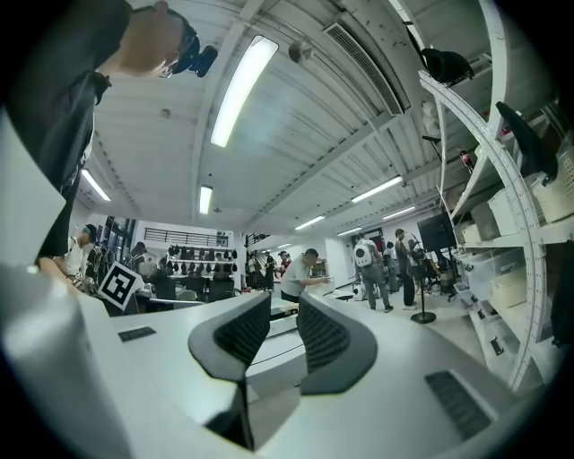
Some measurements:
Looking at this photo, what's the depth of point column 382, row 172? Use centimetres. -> The camera is 258.0cm from point column 382, row 172.
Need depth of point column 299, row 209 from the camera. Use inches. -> About 160.9in.
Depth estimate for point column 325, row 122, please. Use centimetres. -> I'd say 156.2cm.
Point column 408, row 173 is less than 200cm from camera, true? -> no
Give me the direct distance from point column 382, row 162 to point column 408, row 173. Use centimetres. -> It comes to 99.7cm.
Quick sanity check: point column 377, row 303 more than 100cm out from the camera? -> yes
